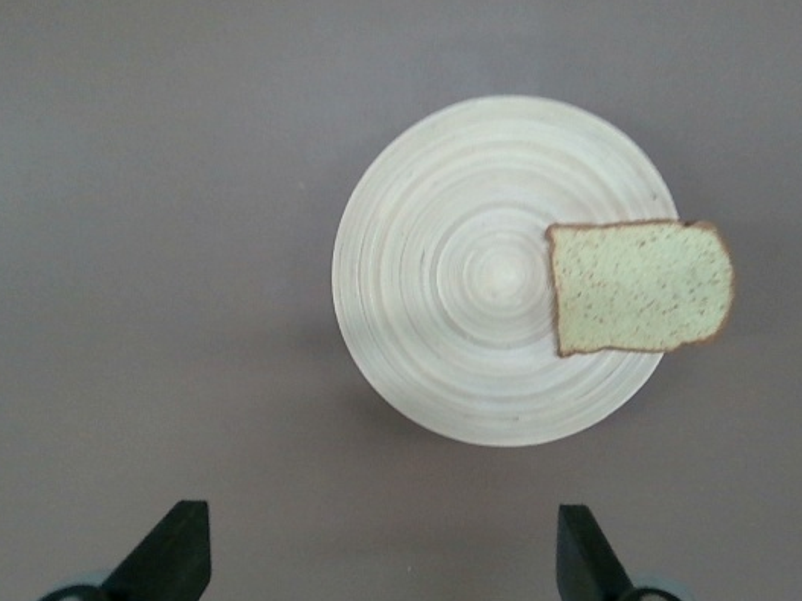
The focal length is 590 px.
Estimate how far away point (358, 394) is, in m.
0.556
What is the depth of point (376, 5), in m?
0.495
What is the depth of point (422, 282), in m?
0.525
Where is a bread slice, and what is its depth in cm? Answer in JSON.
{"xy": [642, 286], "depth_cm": 48.0}
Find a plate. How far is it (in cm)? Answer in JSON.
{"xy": [440, 279], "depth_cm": 52.6}
